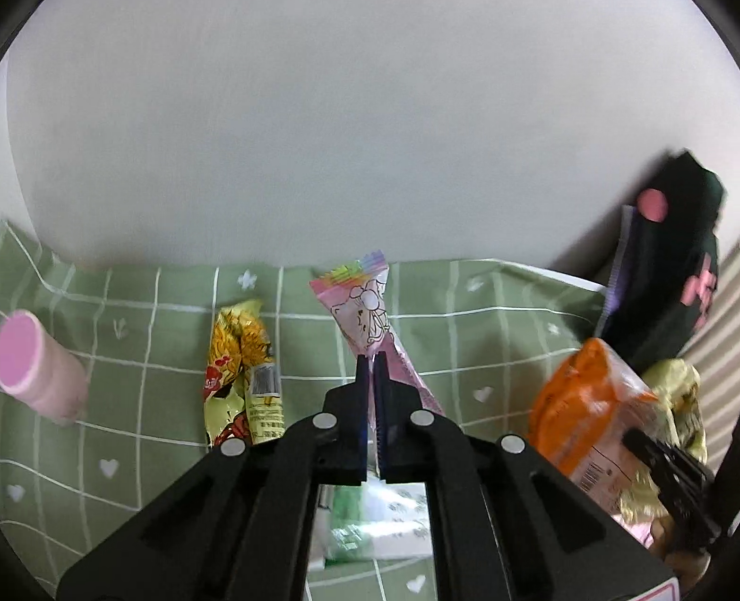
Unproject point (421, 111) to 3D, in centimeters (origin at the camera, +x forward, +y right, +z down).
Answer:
(14.4, 3.1, -11.1)

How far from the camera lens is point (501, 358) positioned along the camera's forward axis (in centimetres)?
23.8

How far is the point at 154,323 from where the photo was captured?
0.16 m

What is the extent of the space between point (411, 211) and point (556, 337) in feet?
0.63

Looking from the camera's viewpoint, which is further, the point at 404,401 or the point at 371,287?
the point at 371,287

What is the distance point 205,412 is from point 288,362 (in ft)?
0.23

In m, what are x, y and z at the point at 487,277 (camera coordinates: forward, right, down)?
(0.245, 0.105, -0.020)

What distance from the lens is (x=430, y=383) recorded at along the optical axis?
23.2 cm

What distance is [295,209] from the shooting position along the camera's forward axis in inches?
7.36

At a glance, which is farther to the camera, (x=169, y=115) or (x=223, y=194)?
(x=223, y=194)

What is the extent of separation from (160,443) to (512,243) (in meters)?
0.33

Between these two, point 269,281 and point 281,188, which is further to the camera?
point 269,281

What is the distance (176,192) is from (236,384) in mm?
130

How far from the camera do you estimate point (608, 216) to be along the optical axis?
252mm

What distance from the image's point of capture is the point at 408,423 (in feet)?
0.25

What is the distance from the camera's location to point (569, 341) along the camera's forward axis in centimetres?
25.3

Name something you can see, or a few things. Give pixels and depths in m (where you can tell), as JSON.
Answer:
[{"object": "pink cylinder", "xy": [35, 366]}, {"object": "long pink candy wrapper", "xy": [366, 309], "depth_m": 0.119}, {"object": "green-white packet", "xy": [371, 526]}, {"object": "yellow-red snack wrapper", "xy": [241, 370], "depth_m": 0.163}, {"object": "white wall", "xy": [323, 134], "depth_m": 0.147}, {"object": "green checked cloth", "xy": [489, 323], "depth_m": 0.240}]

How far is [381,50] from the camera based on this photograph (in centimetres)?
10.9
